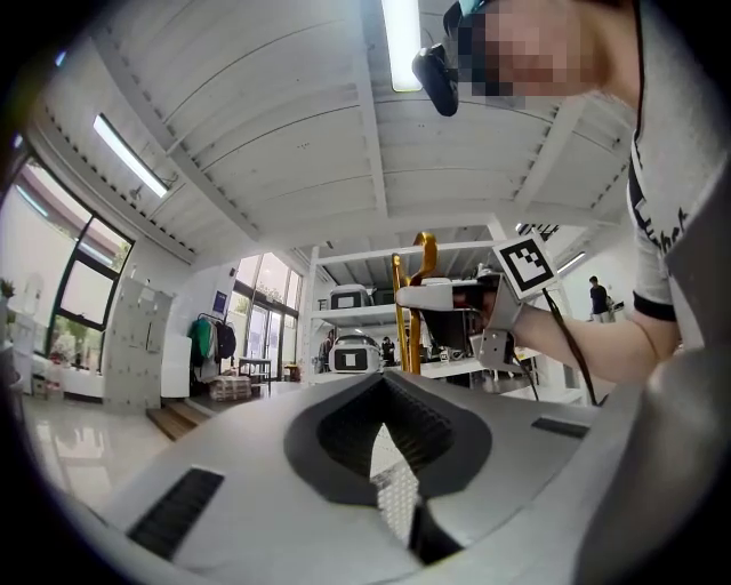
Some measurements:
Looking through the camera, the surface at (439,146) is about 52 in away.
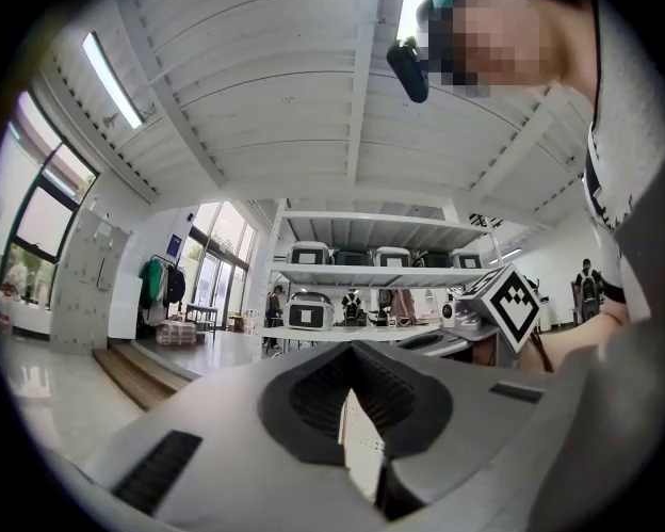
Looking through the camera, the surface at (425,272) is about 39 in away.
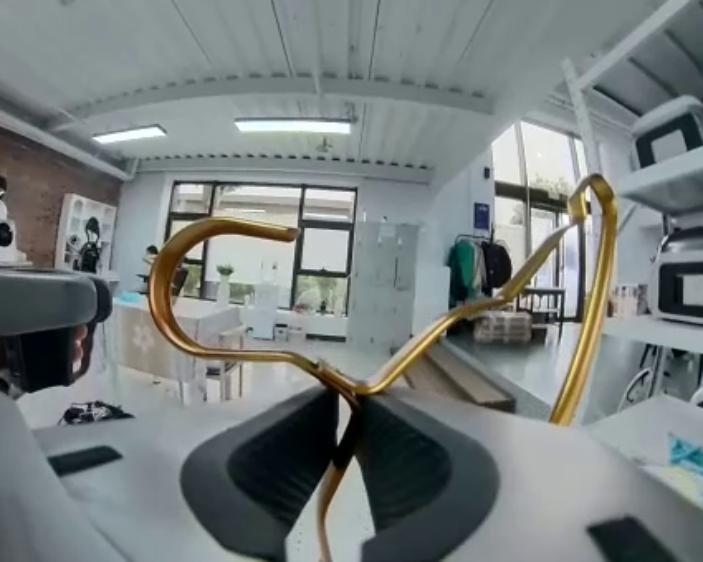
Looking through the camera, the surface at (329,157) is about 135 in away.
